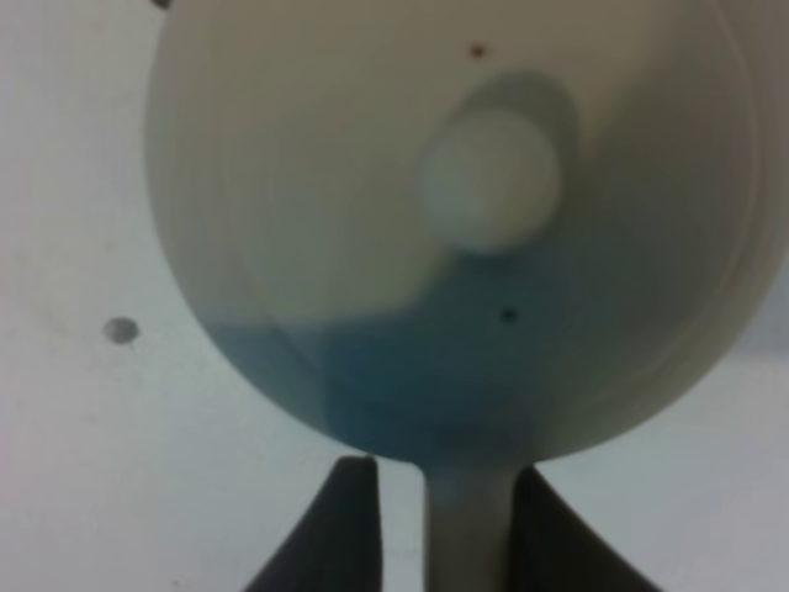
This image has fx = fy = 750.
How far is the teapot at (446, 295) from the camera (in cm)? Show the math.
Physical size: about 12.0 cm
Endpoints: (184, 295), (763, 295)
Size in pixels = 763 - 184 = 579 px
Depth = focal length * physical size / size in pixels = 750 * 12.0 / 579 = 15.5 cm
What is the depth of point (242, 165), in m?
0.149
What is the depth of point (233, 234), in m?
0.154
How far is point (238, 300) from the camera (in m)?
0.158
